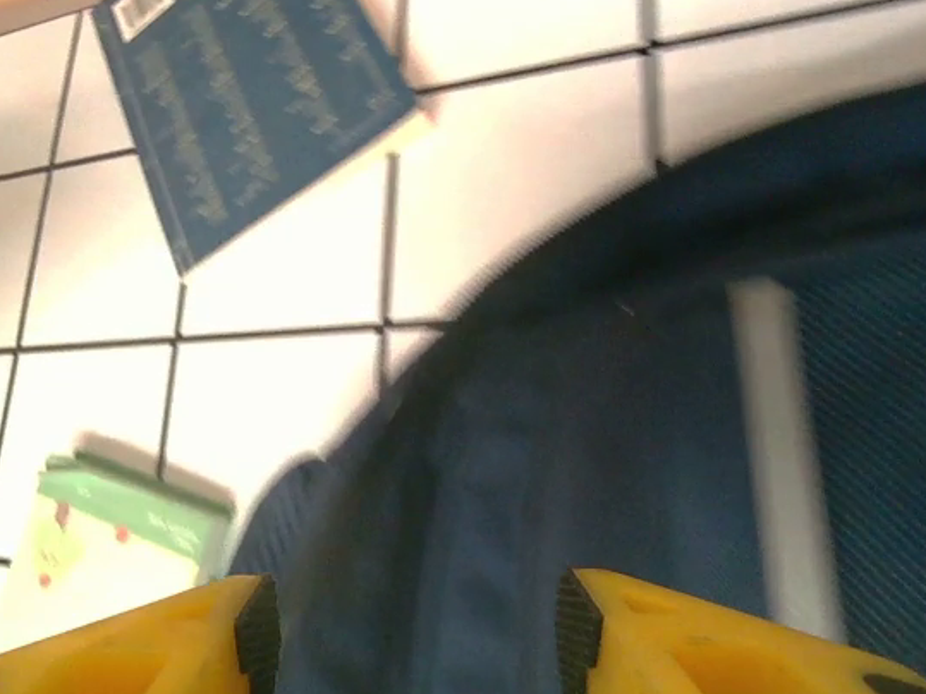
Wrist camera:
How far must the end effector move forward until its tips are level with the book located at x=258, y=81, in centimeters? 25.6 cm along the approach axis.
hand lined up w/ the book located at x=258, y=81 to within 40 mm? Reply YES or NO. NO
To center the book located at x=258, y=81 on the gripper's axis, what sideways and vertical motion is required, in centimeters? You'd move 6.7 cm to the left and 4.9 cm up.
